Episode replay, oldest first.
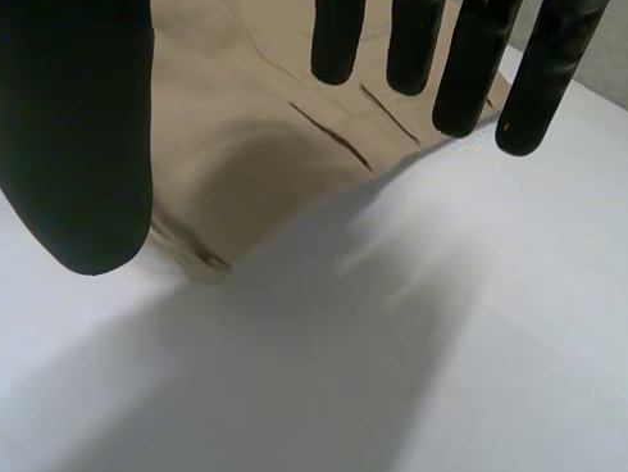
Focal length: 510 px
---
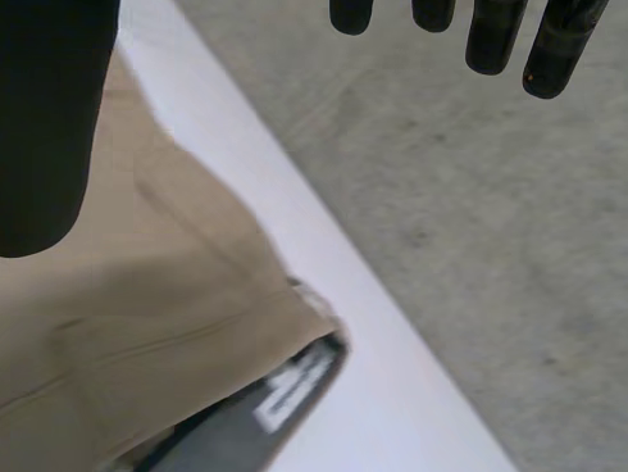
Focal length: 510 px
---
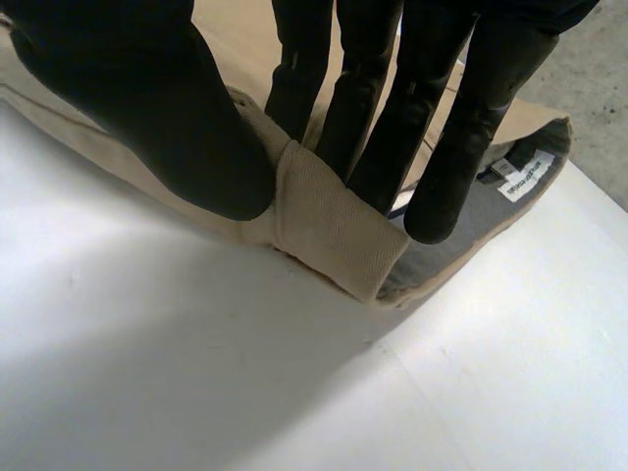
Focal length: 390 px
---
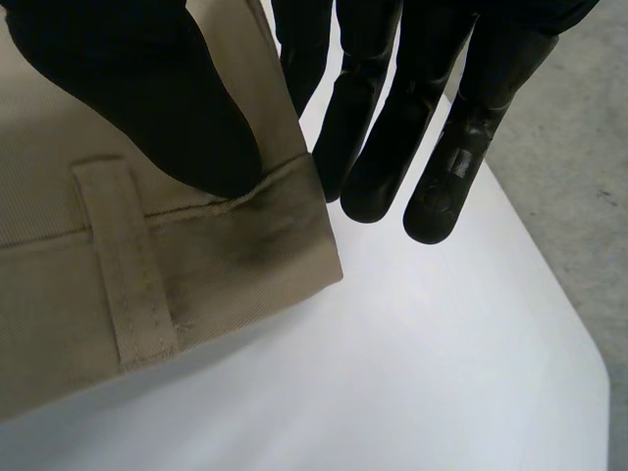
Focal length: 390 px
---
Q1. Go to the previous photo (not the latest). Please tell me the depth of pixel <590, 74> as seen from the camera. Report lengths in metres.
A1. around 0.529 m

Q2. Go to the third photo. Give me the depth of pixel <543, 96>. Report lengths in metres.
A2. around 0.573 m

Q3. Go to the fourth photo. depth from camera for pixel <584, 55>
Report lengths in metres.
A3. around 0.489 m

